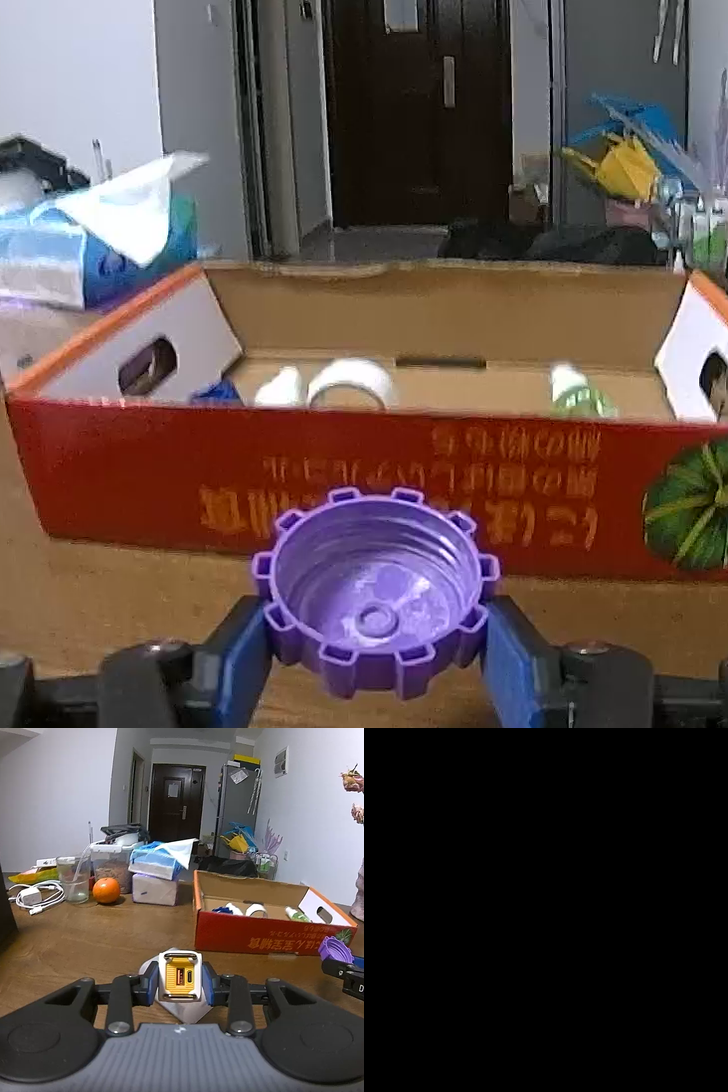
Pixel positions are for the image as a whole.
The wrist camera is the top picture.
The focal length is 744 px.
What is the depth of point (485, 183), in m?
4.478
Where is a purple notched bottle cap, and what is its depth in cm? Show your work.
Pixel: (376, 598)
Edge pixels: (259, 594), (493, 594)
Size in the image = 493 - 259 = 234 px
Physical size: about 4.5 cm
Distance from the camera = focal length * physical size / size in the image = 744 * 4.5 / 234 = 14.3 cm
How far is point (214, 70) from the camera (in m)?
2.905
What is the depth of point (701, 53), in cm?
225.5
